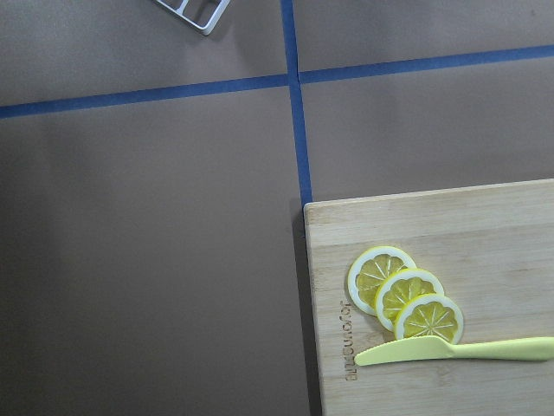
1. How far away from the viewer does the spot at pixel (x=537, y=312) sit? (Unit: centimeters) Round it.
35 cm
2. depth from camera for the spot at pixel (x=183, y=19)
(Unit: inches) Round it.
13 in
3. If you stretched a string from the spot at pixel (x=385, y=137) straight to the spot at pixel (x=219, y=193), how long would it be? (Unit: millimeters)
153 mm
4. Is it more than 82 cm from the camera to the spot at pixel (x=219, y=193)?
no
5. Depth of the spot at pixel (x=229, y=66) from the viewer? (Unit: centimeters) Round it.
35 cm
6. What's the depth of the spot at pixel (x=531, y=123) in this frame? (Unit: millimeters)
349 mm
